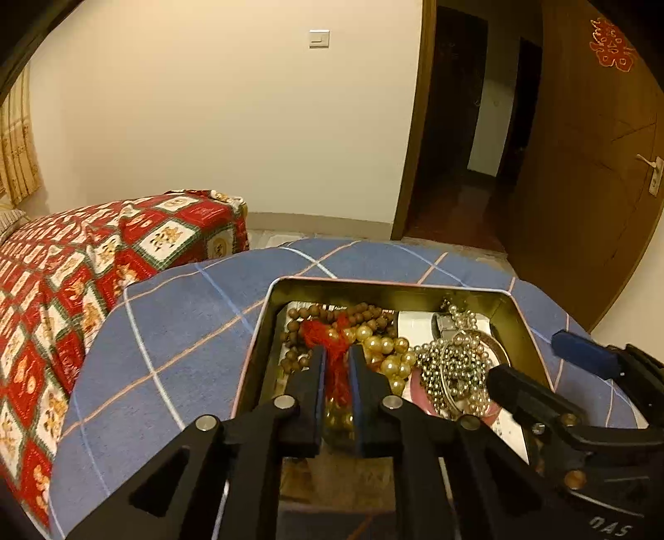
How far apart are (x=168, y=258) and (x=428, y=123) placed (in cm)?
280.5

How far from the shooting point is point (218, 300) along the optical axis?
8.52 inches

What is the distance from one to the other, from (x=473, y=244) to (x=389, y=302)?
153.4cm

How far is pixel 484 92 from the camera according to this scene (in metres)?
1.78

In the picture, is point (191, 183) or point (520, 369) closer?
point (520, 369)

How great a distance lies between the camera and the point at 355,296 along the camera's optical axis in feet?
0.65

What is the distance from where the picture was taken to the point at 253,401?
14.0cm

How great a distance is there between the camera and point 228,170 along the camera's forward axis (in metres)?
1.18

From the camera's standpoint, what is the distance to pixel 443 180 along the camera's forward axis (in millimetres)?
2354

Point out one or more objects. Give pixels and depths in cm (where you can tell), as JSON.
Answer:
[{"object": "open wooden door", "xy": [581, 166]}, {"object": "red tassel", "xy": [336, 351], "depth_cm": 12.5}, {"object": "blue checked cloth", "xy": [178, 332], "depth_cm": 18.6}, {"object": "pink-rimmed metal tin", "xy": [386, 289], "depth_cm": 18.9}, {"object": "large gold pearl string", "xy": [386, 345]}, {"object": "red patterned cover", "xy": [82, 266]}]

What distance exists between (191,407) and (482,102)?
3181 millimetres

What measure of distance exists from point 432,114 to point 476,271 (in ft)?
8.82

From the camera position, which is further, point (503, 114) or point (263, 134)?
point (503, 114)

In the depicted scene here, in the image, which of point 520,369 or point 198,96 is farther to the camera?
point 198,96

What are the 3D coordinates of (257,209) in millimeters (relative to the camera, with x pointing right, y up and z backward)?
(-435, 430, -1342)

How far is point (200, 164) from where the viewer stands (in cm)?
113.7

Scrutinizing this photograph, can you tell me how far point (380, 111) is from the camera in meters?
0.94

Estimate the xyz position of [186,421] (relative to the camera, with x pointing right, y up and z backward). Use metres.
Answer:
(-0.103, -0.094, -0.138)
